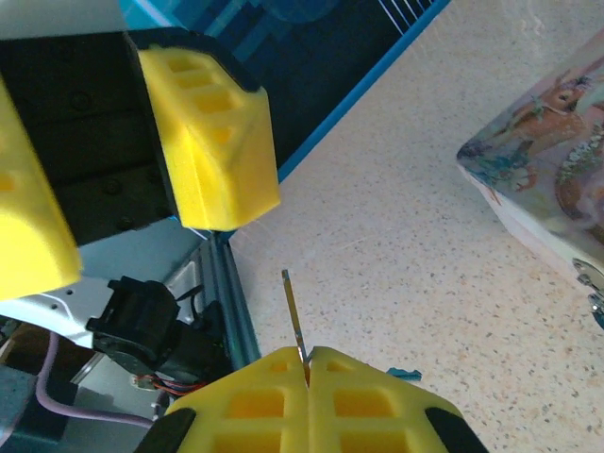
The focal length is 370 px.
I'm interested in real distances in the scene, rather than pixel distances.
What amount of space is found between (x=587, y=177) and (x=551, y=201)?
1.9 cm

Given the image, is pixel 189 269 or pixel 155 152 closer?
pixel 155 152

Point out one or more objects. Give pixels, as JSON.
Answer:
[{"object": "key", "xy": [293, 317]}]

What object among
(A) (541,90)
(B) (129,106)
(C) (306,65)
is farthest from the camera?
(C) (306,65)

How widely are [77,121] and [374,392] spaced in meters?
0.12

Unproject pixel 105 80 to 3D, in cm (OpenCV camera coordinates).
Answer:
(-6.7, -5.0, 12.3)

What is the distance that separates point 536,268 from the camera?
25.9cm

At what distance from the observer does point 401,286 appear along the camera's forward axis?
33.4 cm

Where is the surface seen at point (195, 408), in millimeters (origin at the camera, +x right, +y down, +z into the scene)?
(-19, 31, 64)

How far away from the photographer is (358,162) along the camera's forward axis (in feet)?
1.68

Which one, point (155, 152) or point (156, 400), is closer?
point (155, 152)

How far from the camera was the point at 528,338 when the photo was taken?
237mm

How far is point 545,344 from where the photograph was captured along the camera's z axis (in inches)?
8.97

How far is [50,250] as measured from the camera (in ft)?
0.20

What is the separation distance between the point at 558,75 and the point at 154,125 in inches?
9.55

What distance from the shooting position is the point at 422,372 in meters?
0.27

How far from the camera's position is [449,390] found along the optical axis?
0.25m

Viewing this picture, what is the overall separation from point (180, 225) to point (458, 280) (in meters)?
0.56
